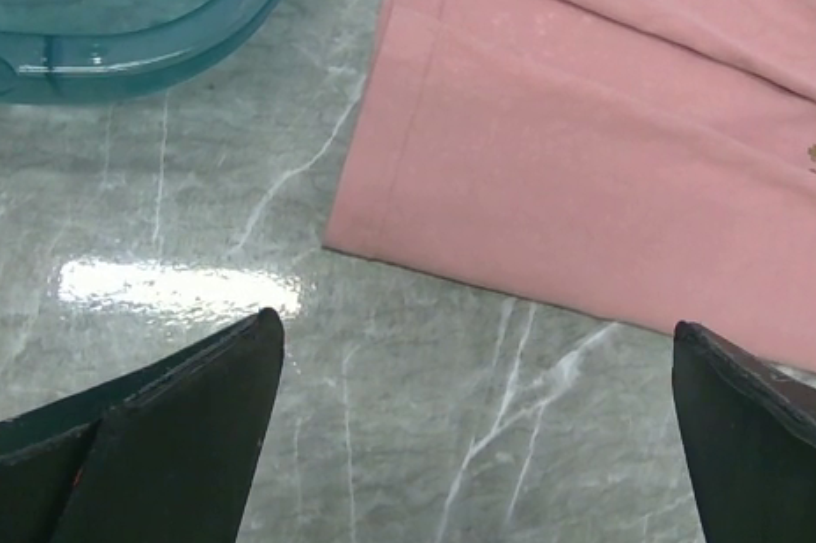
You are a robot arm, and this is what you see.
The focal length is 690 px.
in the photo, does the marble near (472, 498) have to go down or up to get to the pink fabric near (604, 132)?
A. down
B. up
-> B. up
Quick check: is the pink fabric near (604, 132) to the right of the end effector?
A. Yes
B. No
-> A. Yes
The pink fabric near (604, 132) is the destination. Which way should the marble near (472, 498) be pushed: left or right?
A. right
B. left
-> A. right
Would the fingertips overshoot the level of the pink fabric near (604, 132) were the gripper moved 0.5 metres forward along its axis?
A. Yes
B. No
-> A. Yes
